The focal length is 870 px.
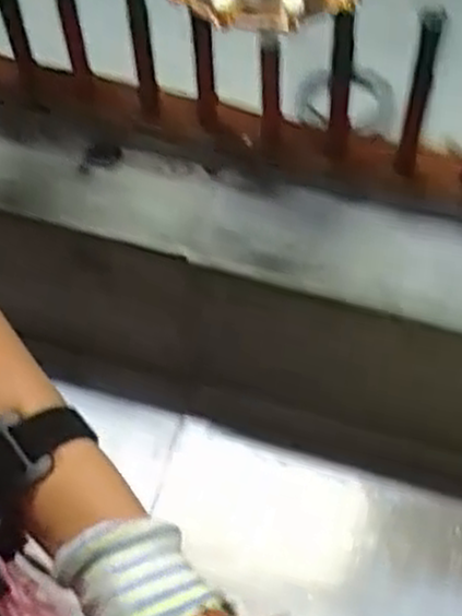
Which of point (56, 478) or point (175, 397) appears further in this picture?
point (175, 397)

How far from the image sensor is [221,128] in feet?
2.351

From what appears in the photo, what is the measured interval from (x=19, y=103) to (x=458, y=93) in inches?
16.98

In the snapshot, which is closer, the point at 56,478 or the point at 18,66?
the point at 56,478

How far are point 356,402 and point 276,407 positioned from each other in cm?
8.6

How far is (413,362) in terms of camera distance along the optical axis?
66.1 centimetres

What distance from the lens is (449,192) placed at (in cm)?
65.8

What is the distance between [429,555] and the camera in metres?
0.735

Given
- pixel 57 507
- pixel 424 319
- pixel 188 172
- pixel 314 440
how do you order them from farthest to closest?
pixel 314 440 > pixel 188 172 > pixel 424 319 > pixel 57 507

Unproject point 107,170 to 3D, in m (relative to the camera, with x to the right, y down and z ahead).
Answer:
(-0.101, -0.111, 0.728)

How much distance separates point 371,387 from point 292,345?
7.4 centimetres

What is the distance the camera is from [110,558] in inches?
13.68

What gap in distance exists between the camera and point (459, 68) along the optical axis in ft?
2.864

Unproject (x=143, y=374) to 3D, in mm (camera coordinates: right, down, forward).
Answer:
(-83, 64, 823)

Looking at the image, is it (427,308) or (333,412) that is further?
(333,412)

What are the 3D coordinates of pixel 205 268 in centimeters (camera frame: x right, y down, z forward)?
(-1.9, -2.9, 67.1)

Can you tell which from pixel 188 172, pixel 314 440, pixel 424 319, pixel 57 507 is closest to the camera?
pixel 57 507

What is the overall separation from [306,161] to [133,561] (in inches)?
16.45

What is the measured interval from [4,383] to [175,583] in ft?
0.401

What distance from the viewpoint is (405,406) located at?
71.3 centimetres

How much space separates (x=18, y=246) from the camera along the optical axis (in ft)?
2.469

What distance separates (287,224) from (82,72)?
0.727 ft

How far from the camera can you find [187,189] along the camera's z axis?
0.715 m
